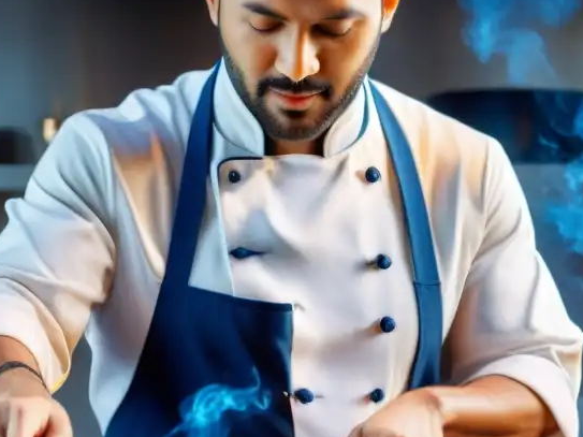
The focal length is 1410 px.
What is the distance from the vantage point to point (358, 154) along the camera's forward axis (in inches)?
79.1

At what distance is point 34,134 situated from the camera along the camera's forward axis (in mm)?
3265

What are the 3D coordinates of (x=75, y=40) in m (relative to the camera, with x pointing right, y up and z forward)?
(-0.50, 0.42, 3.30)

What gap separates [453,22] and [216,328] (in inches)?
63.6

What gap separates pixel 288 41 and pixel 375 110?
41 centimetres

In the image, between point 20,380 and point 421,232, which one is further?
point 421,232

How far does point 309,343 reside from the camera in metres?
1.94

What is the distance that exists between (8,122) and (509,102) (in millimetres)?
1146

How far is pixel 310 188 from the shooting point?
6.50 ft

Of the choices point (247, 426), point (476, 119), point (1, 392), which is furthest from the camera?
point (476, 119)

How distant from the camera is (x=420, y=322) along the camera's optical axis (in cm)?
198

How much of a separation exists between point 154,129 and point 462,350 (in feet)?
1.77

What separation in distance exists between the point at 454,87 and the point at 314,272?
57.4 inches

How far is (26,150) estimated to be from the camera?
3276 millimetres

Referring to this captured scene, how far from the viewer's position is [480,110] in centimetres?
320

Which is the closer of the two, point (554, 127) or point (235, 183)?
point (235, 183)

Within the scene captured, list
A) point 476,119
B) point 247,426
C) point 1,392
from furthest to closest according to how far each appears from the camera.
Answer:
point 476,119
point 247,426
point 1,392

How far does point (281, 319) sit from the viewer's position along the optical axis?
1919 millimetres

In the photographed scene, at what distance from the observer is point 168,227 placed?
6.45 ft

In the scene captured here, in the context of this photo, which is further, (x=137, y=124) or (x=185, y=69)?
(x=185, y=69)

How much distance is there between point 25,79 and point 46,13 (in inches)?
6.4

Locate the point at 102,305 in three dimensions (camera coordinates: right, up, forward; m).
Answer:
(-0.27, -0.12, 1.99)

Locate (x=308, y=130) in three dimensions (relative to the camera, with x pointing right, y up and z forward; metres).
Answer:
(0.02, 0.11, 1.82)
